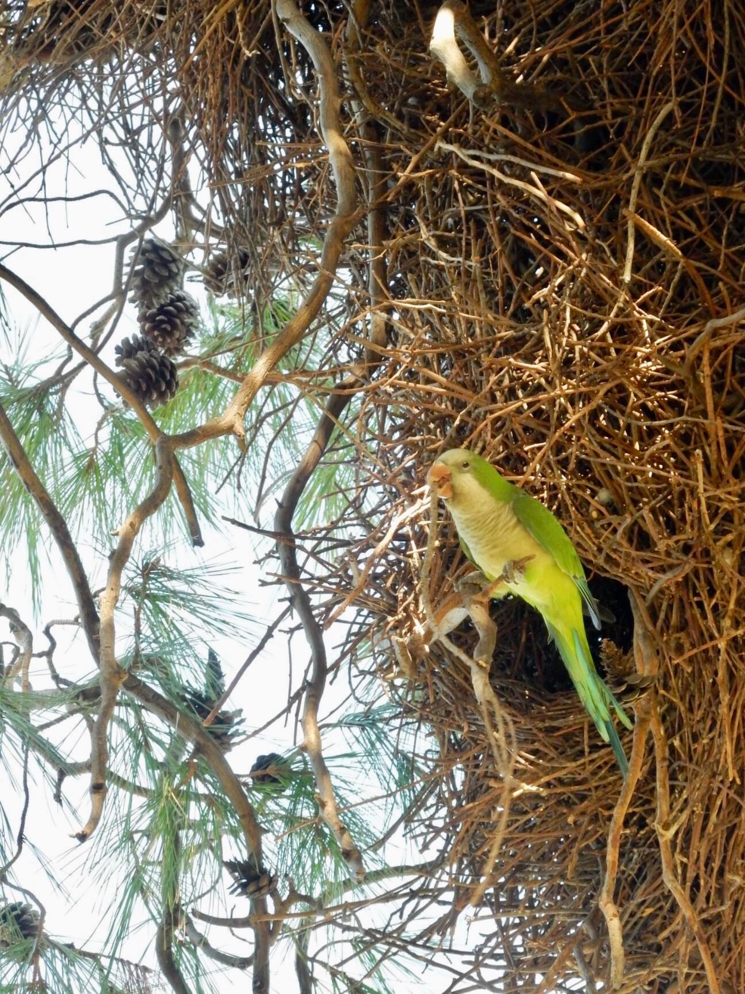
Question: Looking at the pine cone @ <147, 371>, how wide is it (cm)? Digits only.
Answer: 4

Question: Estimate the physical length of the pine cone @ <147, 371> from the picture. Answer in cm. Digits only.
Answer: 7

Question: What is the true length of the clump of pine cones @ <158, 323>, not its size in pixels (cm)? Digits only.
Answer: 15

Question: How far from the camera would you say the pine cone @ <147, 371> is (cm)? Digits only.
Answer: 163

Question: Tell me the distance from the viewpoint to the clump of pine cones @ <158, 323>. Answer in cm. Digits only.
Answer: 168

